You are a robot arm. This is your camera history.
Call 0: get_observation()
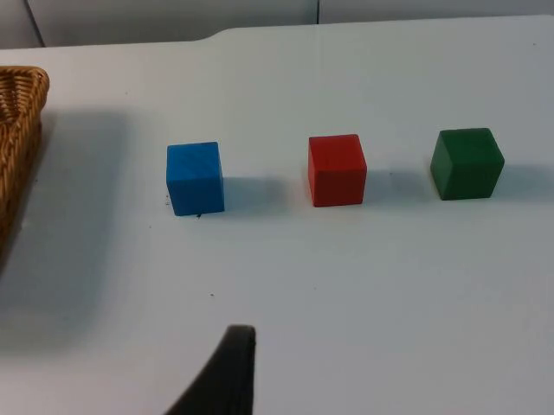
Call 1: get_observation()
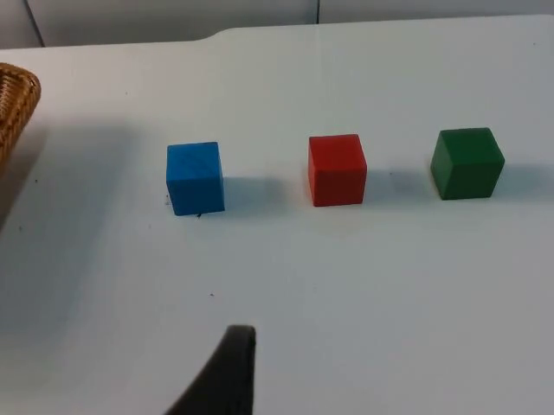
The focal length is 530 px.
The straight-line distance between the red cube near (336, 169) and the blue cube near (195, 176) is 12.7 centimeters.
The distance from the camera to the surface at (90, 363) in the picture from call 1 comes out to 41.0 centimeters.
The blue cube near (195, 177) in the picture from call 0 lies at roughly 47.3 centimeters from the camera.
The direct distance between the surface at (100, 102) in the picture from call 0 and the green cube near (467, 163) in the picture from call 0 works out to 41.9 centimeters.
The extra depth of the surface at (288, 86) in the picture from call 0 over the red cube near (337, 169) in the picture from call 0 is 17.1 centimeters.
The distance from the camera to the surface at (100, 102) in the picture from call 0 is 62.9 centimeters.
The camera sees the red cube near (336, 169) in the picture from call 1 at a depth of 47.2 centimeters.
